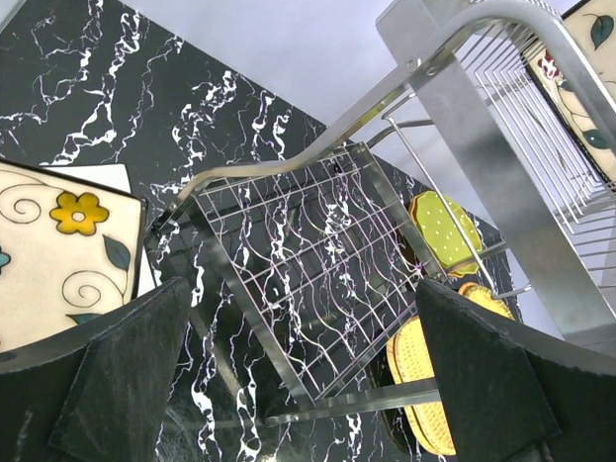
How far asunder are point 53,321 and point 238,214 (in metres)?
0.27

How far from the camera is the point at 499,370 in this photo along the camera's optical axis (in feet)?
0.28

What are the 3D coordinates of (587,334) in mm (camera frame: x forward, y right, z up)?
(209, 154, -57)

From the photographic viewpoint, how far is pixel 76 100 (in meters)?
0.47

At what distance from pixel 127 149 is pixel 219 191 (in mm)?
126

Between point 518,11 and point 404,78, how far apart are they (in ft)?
0.20

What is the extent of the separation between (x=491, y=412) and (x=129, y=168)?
1.580ft

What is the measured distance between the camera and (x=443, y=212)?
2.800 feet

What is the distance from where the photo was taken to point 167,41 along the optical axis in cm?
60.0

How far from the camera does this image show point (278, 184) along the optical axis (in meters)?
0.62

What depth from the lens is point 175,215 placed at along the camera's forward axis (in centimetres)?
43.8

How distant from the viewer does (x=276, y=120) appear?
0.68m

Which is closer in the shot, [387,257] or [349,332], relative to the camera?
[349,332]

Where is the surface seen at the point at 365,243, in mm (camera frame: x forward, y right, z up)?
(689, 102, -23)

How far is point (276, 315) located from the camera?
0.52m

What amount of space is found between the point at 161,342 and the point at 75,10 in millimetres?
589

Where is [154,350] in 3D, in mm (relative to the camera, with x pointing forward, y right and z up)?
(110, -44, -34)

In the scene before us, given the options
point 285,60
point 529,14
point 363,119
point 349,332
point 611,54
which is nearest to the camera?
point 529,14

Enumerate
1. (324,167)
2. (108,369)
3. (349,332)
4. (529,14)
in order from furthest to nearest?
(324,167) → (349,332) → (529,14) → (108,369)

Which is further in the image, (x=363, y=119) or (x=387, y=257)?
(x=387, y=257)

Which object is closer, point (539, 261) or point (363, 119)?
point (539, 261)

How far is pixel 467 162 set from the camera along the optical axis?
223 mm

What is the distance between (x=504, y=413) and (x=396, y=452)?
1.766 feet
